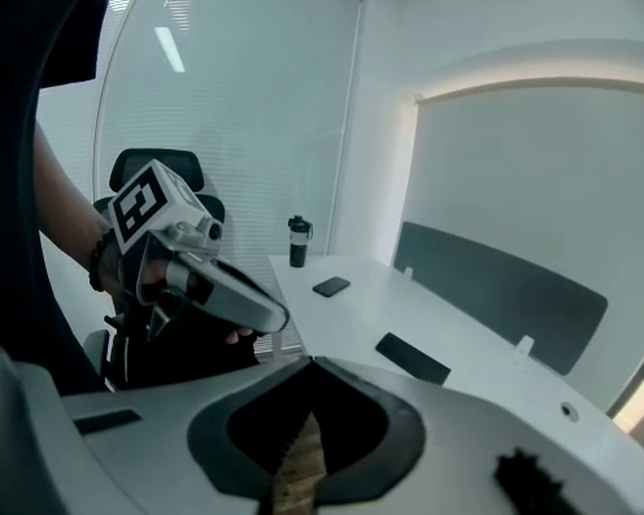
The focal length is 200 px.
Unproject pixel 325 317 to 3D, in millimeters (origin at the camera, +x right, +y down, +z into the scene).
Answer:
(9, 163, 523)

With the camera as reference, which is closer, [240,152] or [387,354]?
[387,354]

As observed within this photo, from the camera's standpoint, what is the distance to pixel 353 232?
111.0 centimetres

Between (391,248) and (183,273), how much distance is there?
1.222 m

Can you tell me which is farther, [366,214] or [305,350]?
[366,214]

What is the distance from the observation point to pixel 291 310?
0.528m

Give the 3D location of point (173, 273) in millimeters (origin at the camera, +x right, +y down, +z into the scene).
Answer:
(-118, 13, 133)

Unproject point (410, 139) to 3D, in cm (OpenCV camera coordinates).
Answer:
(53.8, -70.7, 102.5)

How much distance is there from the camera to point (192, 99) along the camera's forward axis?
1.958 ft

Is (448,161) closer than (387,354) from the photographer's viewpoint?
No

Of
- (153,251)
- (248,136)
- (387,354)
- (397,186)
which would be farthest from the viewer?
(397,186)

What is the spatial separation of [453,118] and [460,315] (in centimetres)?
91.2

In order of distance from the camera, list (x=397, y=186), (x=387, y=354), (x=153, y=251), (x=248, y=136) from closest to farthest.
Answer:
(x=153, y=251) → (x=387, y=354) → (x=248, y=136) → (x=397, y=186)

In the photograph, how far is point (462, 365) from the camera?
1.261 ft

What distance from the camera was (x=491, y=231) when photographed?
2.127ft

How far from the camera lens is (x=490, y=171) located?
63.2 centimetres

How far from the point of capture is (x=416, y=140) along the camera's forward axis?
980 mm

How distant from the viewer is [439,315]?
59.1 centimetres

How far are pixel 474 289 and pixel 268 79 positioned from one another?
47.23 inches

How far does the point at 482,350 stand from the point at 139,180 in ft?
2.449

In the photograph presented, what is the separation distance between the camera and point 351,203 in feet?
3.448

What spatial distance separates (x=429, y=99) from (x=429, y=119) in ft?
0.452

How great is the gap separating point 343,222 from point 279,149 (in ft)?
1.637
